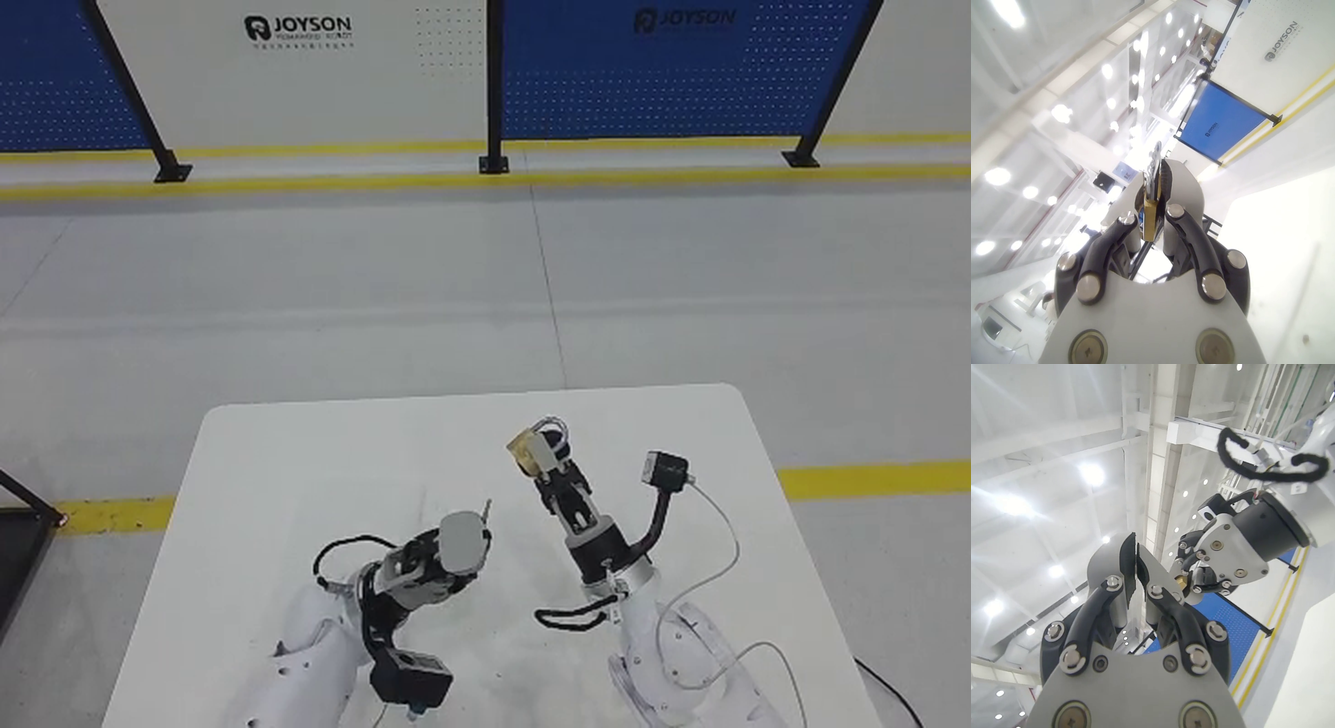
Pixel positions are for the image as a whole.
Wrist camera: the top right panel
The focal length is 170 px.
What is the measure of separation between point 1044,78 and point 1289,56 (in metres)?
5.154

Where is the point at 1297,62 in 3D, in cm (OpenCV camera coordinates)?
(153.3, -126.4, 155.9)

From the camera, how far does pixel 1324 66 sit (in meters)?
1.419

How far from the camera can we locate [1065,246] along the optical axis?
24.638 feet

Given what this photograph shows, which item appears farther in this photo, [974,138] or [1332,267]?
[974,138]

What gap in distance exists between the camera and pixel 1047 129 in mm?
4106

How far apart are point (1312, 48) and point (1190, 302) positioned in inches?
96.38

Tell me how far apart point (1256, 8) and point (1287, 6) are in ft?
0.918

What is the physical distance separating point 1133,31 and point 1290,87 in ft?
18.059

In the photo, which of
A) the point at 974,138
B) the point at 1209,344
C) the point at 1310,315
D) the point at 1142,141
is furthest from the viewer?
the point at 1142,141

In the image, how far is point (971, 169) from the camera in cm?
334.9

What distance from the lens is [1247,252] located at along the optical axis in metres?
0.474

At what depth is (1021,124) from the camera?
3956 millimetres

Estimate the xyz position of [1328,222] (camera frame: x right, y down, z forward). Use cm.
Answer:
(33.2, 7.8, 28.8)

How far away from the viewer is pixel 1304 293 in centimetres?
26.6

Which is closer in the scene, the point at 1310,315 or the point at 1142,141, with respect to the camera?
the point at 1310,315

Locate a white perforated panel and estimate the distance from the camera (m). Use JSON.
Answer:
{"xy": [1260, 79], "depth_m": 1.920}

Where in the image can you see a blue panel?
(1232, 120)

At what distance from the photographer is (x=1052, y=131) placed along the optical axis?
4255 mm
